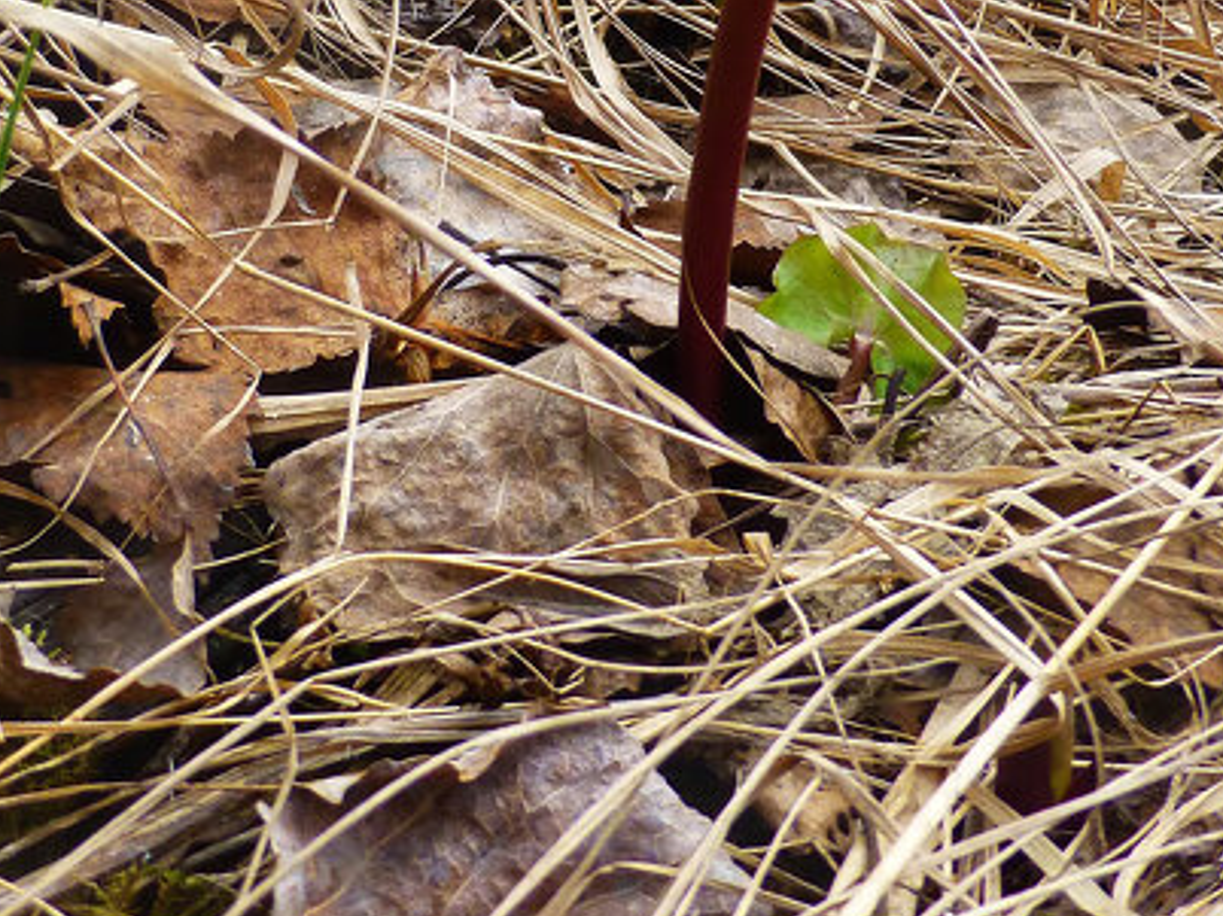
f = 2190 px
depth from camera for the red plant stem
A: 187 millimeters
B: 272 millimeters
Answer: B: 272 millimeters
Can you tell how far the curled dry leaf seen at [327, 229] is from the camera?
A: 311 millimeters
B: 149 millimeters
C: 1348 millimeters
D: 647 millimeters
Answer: A: 311 millimeters
